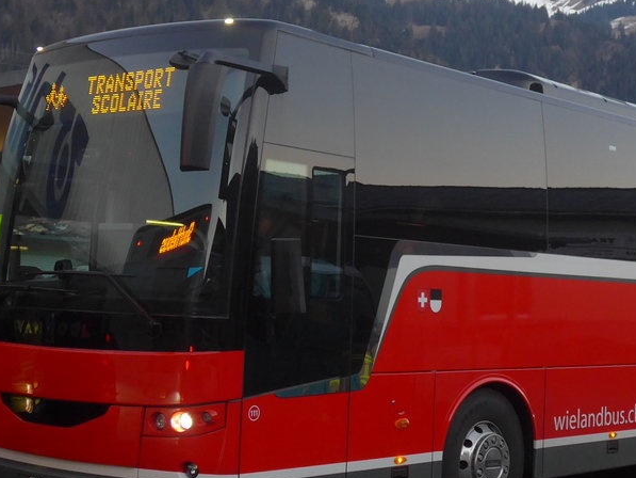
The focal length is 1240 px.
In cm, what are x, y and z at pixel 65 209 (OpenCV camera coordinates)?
(-152, -18, 765)

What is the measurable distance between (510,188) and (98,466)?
3.64 meters

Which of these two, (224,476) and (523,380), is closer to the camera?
(224,476)

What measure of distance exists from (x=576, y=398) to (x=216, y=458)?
3722 millimetres

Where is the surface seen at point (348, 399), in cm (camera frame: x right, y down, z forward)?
(19, 99, 772)

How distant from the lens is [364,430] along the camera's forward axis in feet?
25.7

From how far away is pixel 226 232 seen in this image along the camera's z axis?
708 cm

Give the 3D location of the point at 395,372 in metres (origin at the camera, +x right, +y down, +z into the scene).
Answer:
(0.51, 0.86, 8.06)

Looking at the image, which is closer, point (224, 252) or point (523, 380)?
point (224, 252)

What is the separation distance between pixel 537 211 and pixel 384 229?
5.88 ft

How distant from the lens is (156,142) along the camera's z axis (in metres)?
7.39

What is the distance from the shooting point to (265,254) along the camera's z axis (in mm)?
7239

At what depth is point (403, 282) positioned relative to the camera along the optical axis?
8138mm

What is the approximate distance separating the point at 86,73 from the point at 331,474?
2.95m

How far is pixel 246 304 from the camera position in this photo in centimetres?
714

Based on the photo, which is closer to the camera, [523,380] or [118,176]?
[118,176]

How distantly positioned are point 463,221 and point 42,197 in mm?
2854

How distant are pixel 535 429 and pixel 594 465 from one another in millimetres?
953

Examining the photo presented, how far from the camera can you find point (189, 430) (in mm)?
7008

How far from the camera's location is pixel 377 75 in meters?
8.19

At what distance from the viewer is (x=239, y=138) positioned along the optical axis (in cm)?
720
